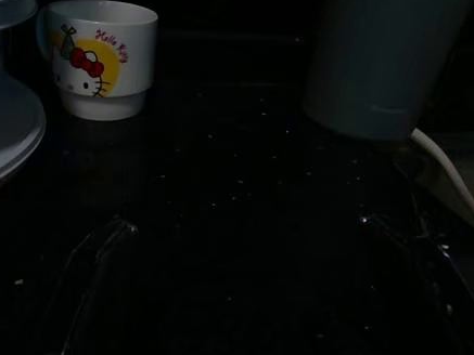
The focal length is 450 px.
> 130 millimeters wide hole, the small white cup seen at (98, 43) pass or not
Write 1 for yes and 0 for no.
1
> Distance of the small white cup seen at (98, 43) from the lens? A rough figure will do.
Its depth is about 32 centimeters.
